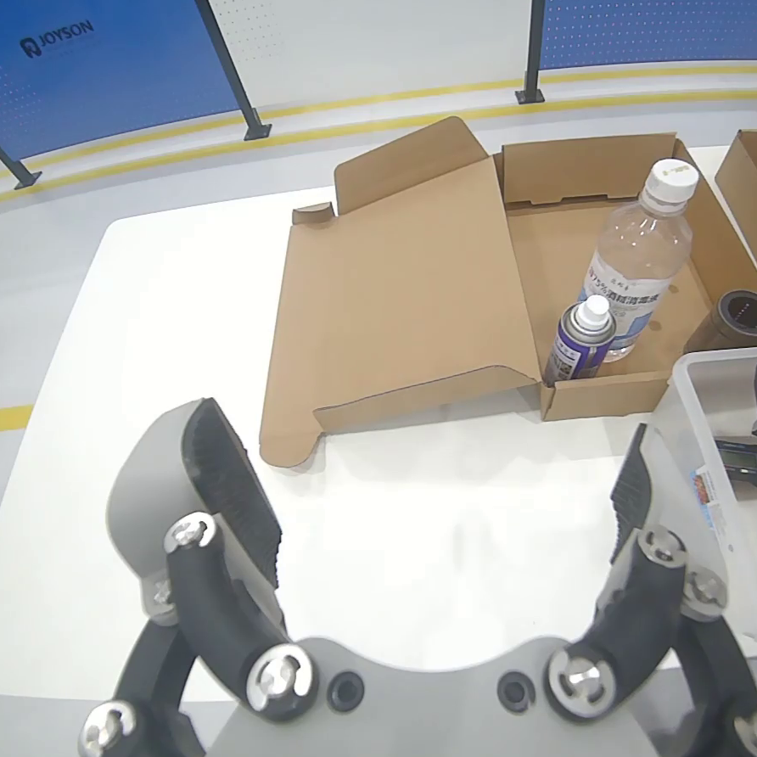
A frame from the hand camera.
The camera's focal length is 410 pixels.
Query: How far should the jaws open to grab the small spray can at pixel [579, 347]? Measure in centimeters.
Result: Width-wise, the small spray can at pixel [579, 347] comes in at 4.2 centimeters.
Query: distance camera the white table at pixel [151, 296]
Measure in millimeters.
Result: From the lens, the white table at pixel [151, 296] is about 506 millimeters away.
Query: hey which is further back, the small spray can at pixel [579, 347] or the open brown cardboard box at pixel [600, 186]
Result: Out of the small spray can at pixel [579, 347] and the open brown cardboard box at pixel [600, 186], the one further from the camera is the open brown cardboard box.
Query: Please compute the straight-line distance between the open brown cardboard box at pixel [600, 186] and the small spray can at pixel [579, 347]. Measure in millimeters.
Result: The open brown cardboard box at pixel [600, 186] and the small spray can at pixel [579, 347] are 298 millimeters apart.
